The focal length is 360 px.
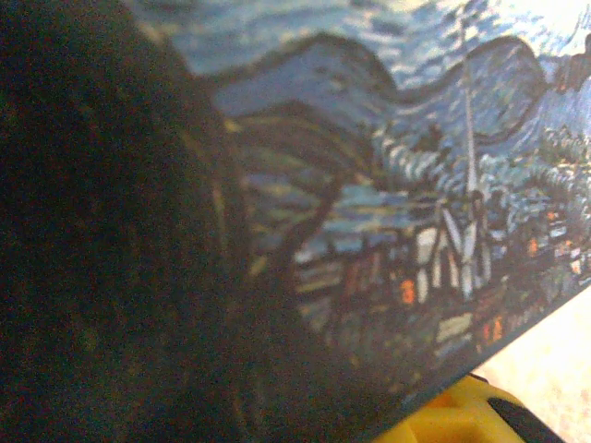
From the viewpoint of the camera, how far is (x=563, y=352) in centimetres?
30.6

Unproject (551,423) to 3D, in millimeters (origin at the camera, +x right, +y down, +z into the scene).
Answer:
(209, 158, 286)

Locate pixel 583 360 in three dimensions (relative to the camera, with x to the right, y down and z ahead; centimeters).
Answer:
(27.7, 12.8, 33.9)

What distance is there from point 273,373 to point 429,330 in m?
0.03

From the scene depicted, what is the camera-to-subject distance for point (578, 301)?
330mm

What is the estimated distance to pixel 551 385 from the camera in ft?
0.94

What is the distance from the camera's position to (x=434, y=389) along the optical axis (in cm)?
5.7

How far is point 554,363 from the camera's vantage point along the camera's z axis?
0.954 feet

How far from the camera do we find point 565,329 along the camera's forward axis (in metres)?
0.31

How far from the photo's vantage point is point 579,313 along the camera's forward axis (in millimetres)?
332

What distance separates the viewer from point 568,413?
12.30 inches

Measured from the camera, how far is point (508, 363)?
23.5cm

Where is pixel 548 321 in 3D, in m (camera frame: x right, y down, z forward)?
(0.204, 0.076, 0.282)

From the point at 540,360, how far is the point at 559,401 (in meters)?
0.06
